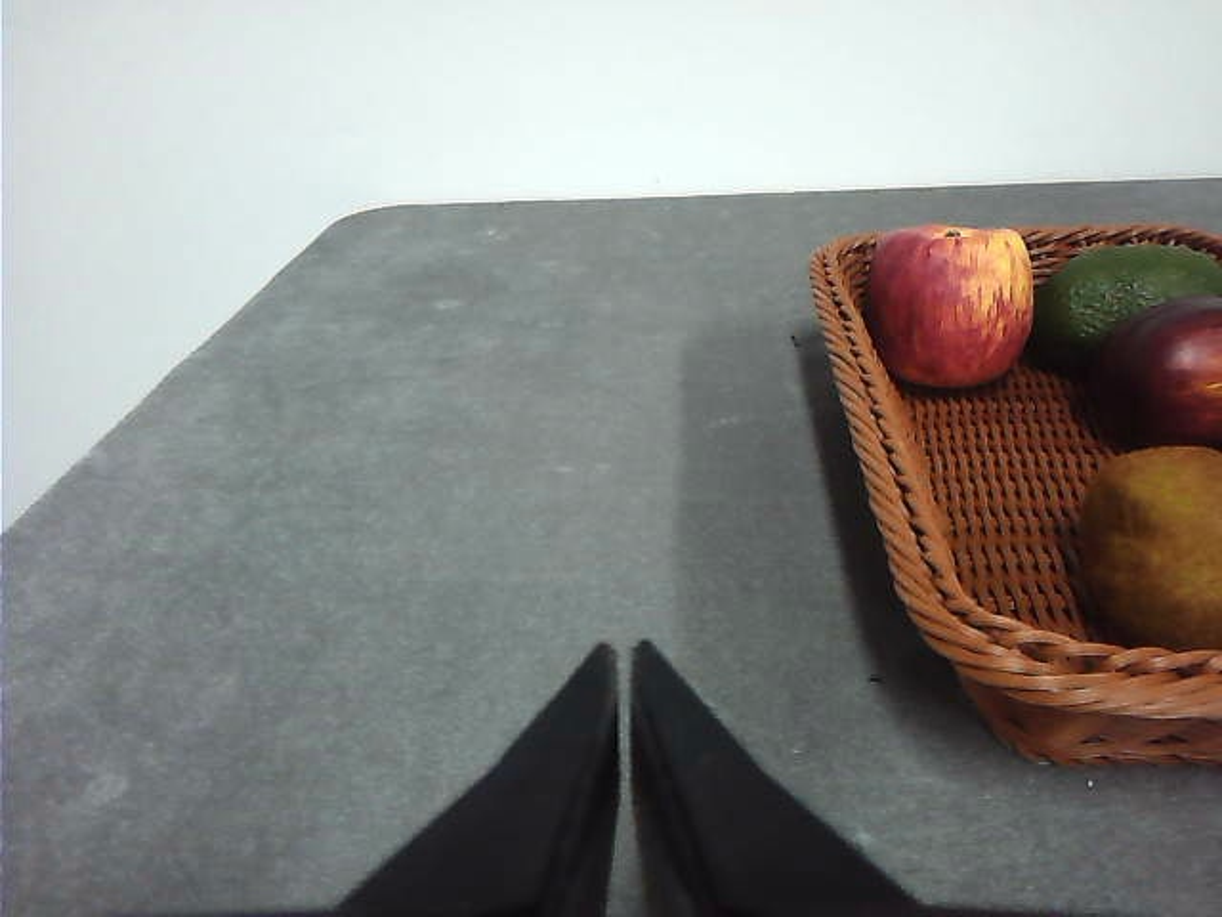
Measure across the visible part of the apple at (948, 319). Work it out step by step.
Physical size ~ 6.8 cm
Edge pixels: (948, 226), (948, 386)
Size in the image = 386 - 226 = 160 px
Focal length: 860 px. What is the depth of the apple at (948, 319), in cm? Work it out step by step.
Depth = focal length * physical size / size in the image = 860 * 6.8 / 160 = 36.5 cm
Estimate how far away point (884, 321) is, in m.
0.38
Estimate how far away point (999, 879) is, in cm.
21.5
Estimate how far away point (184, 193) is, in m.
0.72
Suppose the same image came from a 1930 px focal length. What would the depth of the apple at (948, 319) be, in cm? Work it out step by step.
Depth = focal length * physical size / size in the image = 1930 * 6.8 / 160 = 82.0 cm
